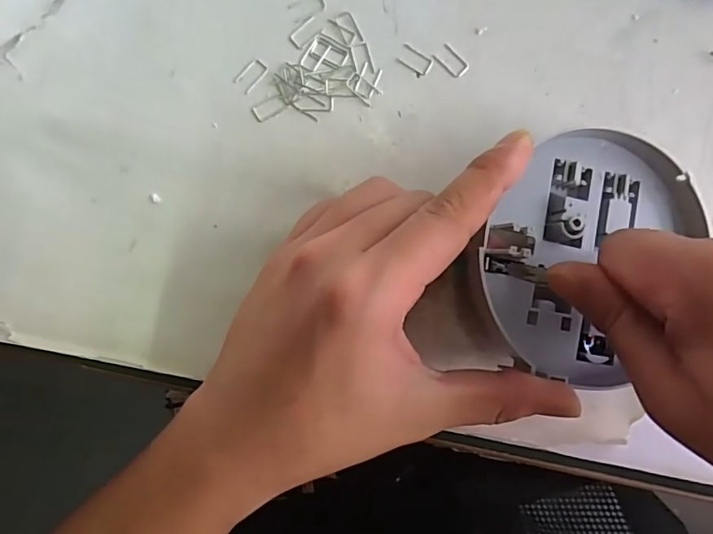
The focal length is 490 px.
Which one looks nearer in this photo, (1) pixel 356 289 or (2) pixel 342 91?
(1) pixel 356 289

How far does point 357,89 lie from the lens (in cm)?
22.8

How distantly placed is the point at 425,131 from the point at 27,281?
0.20m

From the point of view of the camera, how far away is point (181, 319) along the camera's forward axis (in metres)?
0.22

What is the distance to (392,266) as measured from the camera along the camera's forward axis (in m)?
0.16

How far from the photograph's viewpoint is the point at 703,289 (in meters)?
0.13

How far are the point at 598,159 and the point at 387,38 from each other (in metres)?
0.11

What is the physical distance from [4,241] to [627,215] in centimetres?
28.0

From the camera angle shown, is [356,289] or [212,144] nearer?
[356,289]

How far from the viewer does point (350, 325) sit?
0.512 feet

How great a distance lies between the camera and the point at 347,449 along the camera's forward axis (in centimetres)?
17.4

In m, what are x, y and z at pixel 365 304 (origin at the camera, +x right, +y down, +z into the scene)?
(0.003, 0.012, 0.156)

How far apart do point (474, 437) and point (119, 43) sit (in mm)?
247

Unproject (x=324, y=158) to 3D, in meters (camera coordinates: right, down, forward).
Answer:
(-0.015, -0.051, 0.228)

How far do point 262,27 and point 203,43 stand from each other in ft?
0.10

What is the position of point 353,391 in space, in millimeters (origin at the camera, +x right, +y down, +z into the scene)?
(-1, 42, 163)

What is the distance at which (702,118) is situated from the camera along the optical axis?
22.7cm

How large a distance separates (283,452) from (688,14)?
0.867 feet

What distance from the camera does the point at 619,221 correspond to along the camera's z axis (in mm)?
208

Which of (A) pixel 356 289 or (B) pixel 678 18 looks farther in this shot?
(B) pixel 678 18

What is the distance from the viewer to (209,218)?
0.23m
